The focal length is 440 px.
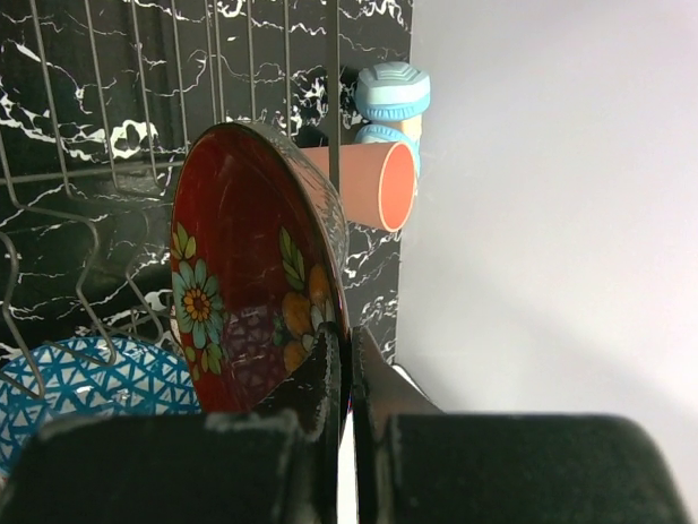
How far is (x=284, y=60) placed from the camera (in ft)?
1.48

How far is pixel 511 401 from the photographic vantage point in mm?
788

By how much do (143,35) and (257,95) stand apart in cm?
12.5

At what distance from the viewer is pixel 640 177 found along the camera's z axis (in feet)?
1.96

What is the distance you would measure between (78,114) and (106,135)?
0.068ft

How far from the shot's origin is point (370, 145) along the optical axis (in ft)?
1.38

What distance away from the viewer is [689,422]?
64.3 centimetres

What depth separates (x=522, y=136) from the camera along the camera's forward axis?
2.177ft

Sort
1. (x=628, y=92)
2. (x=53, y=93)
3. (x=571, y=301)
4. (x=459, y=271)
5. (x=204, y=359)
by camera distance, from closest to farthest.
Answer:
(x=204, y=359) < (x=53, y=93) < (x=628, y=92) < (x=571, y=301) < (x=459, y=271)

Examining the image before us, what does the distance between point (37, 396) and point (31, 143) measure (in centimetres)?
14.8

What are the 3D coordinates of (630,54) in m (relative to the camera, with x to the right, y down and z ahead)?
(0.365, -0.268, 0.569)

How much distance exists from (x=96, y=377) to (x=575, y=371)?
69.3 cm

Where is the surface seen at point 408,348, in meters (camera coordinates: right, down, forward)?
(0.119, 0.171, 0.877)

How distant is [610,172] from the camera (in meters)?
0.61

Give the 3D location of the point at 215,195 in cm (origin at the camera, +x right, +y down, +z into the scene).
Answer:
(-6.1, -3.1, 20.4)

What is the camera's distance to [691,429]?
64.5 cm

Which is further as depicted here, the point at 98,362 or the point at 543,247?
the point at 543,247

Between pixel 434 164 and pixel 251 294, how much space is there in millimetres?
603

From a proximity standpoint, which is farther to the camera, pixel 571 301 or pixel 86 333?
pixel 571 301

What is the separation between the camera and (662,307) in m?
0.62

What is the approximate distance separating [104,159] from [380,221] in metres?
0.23

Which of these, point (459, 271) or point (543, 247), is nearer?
point (543, 247)

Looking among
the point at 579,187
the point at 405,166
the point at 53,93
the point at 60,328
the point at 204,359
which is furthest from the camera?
the point at 579,187
